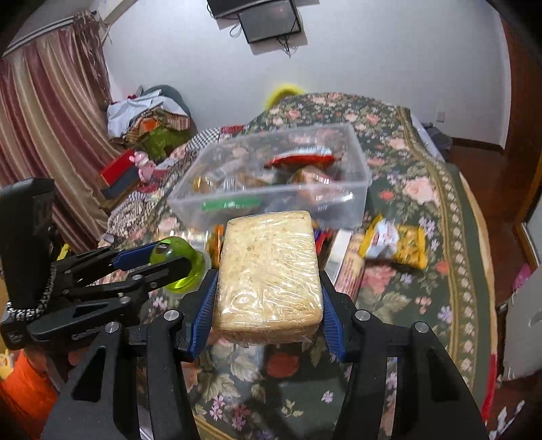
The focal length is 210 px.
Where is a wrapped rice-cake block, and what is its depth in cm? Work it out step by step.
Pixel: (268, 267)
Opposite edges: (218, 282), (319, 275)
Span in the image = sqrt((319 - 218)^2 + (282 - 275)^2) = 101 px
Real span: about 5.2 cm
Depth = focal length * real span / span in the image = 210 * 5.2 / 101 = 10.8 cm
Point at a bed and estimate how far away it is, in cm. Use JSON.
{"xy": [423, 190], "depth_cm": 22.7}
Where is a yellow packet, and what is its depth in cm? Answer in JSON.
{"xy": [403, 247], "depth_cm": 18.2}
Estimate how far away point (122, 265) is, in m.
0.156
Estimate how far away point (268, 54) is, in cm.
115.1
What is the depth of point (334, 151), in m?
0.318
